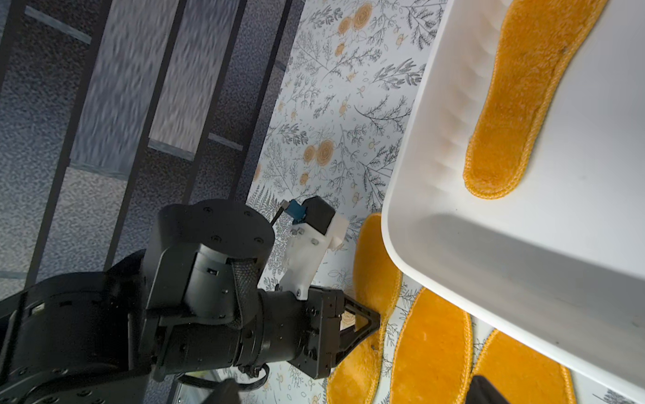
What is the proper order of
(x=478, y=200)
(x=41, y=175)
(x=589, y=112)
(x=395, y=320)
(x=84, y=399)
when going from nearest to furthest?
(x=84, y=399) → (x=589, y=112) → (x=478, y=200) → (x=395, y=320) → (x=41, y=175)

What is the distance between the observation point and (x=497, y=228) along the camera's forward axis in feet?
0.852

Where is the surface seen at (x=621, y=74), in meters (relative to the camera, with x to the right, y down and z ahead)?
(0.222, -0.088, 0.215)

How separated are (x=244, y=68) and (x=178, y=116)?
159 mm

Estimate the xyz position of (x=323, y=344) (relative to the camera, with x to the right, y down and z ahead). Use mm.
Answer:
(2, 113, 260)

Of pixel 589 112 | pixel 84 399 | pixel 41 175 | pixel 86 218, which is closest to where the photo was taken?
pixel 84 399

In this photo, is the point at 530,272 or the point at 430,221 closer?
the point at 530,272

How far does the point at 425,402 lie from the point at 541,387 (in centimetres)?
10.0

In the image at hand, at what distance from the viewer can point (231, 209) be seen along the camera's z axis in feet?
0.714

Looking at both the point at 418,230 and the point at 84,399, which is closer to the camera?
the point at 84,399

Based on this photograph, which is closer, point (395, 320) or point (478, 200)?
point (478, 200)

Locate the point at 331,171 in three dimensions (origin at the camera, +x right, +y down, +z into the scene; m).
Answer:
(0.016, -0.041, 0.456)

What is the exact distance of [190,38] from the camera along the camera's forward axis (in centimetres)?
59.2

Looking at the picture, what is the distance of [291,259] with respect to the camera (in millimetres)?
295

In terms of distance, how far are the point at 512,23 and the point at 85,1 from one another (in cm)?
58.4

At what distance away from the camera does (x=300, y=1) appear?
689 millimetres

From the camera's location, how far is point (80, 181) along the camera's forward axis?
21.32 inches

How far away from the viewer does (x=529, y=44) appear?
0.876 ft

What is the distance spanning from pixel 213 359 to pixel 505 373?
22.5 centimetres

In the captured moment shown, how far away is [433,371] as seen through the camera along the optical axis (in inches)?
10.63

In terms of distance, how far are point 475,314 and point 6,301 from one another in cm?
29.7

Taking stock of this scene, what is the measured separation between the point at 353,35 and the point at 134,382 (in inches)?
18.95

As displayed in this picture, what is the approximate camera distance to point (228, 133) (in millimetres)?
658
